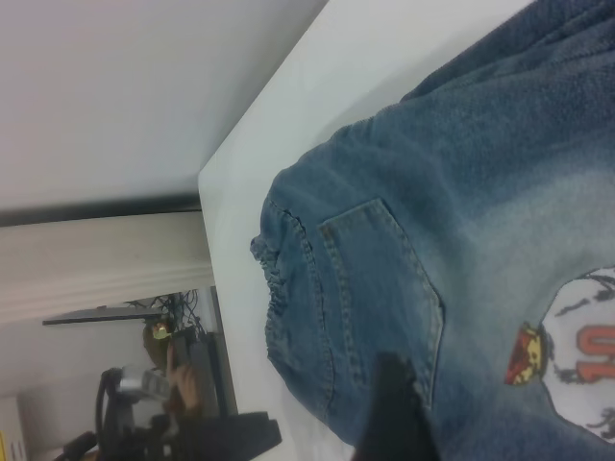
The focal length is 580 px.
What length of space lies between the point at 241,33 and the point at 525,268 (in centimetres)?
30.0

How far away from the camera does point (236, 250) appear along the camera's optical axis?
2.319 feet

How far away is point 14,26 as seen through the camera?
1.261 ft

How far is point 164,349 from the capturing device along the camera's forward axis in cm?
197.5

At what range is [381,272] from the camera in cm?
32.7

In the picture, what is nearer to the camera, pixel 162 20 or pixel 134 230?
pixel 162 20

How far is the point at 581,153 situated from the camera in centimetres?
20.7

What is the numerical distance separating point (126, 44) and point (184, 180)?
0.385 meters

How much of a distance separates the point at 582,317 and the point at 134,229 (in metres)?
0.736

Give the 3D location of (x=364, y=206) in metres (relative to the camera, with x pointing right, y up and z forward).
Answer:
(0.035, 0.016, 0.329)

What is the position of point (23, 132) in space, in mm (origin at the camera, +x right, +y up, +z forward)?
(-261, 97, 554)

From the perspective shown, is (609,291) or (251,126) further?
(251,126)

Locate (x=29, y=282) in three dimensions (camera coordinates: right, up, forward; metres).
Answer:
(-0.363, -0.063, 0.785)

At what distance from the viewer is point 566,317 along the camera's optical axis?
216mm

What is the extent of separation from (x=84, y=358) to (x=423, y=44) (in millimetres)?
2156

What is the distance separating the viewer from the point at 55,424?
6.968 ft

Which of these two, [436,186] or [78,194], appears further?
[78,194]

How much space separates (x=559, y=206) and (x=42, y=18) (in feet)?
1.103

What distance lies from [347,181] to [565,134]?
0.483 feet

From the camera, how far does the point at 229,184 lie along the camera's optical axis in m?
0.693

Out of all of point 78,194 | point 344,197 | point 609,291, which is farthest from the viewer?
point 78,194

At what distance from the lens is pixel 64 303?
0.796 meters

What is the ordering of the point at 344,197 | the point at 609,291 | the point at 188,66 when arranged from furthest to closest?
the point at 188,66 → the point at 344,197 → the point at 609,291
